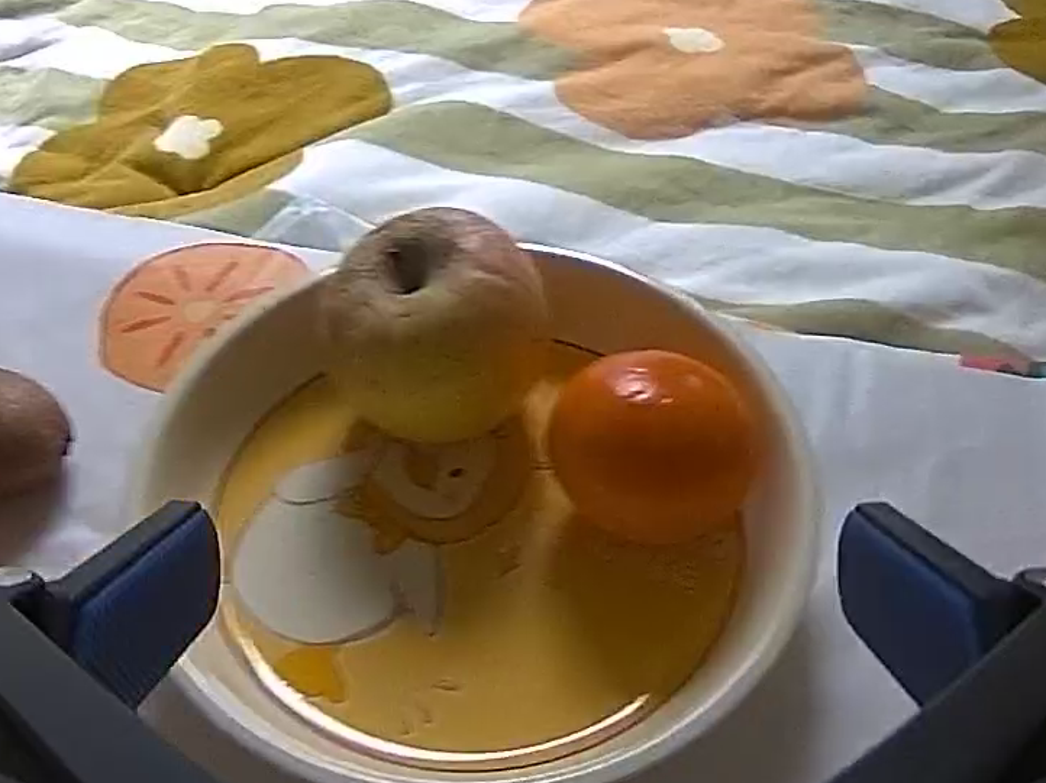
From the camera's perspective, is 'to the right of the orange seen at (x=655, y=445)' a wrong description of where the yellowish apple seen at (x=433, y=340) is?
yes
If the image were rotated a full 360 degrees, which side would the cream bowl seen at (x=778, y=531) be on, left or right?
right
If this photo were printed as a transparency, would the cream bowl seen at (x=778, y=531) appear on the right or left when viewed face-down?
left
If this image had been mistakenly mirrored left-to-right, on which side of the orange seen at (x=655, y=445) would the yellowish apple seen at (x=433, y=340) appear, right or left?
right
